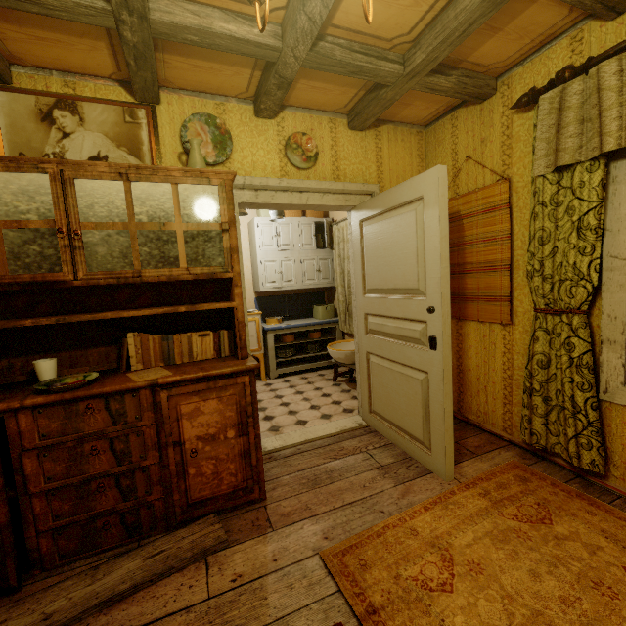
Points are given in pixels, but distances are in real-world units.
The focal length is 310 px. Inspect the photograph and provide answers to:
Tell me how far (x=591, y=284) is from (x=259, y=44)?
95.0 inches

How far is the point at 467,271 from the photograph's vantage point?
9.23 ft

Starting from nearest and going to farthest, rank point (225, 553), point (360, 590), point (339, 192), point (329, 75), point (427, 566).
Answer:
point (360, 590) < point (427, 566) < point (225, 553) < point (329, 75) < point (339, 192)

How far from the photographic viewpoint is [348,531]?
182 centimetres

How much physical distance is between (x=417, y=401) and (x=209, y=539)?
5.28 ft

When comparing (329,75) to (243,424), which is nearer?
(243,424)

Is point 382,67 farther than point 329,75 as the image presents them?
No

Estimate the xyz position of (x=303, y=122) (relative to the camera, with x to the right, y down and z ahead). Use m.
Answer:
(-0.08, -1.62, 2.67)

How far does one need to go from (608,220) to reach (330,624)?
257 cm

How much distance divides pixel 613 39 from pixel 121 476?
3761mm

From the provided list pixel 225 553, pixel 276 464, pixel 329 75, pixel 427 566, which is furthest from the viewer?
pixel 276 464

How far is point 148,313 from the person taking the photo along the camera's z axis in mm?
1917

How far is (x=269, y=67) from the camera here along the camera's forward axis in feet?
6.74

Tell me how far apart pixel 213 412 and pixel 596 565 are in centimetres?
212

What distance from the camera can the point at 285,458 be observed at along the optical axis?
8.63 feet

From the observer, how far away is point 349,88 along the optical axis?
2.43 meters

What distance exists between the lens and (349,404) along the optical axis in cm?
366

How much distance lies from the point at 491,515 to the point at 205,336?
2.12 meters

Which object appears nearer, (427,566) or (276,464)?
(427,566)

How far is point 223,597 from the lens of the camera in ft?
4.88

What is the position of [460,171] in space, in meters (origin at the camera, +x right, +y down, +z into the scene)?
(1.32, -1.27, 2.81)

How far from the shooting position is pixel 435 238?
6.61ft

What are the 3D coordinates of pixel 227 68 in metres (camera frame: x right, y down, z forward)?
(-0.58, -1.65, 2.12)
